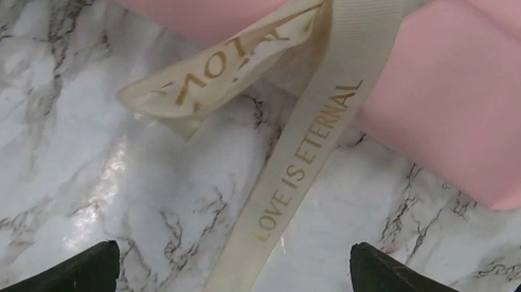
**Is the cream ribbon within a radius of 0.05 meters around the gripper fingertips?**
no

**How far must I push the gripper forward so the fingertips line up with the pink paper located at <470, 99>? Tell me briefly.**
It's 0.07 meters.

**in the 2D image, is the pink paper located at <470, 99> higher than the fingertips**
Yes.

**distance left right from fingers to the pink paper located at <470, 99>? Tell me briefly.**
About 0.10 meters to the right.

